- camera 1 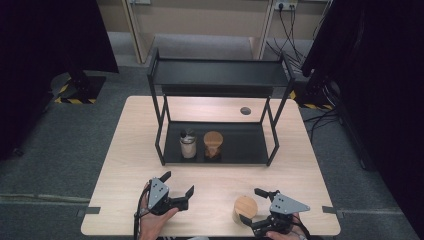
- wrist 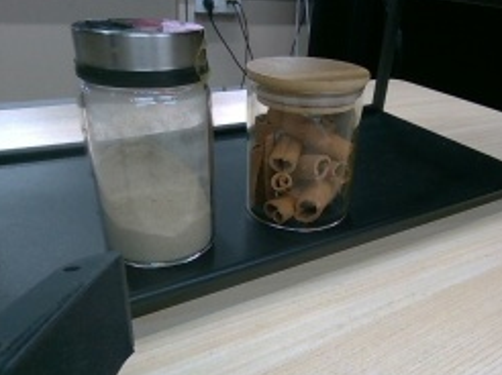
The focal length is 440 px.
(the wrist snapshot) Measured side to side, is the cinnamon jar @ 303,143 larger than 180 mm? no
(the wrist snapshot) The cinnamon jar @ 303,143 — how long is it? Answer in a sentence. The real-world length of the cinnamon jar @ 303,143 comes to approximately 124 mm.
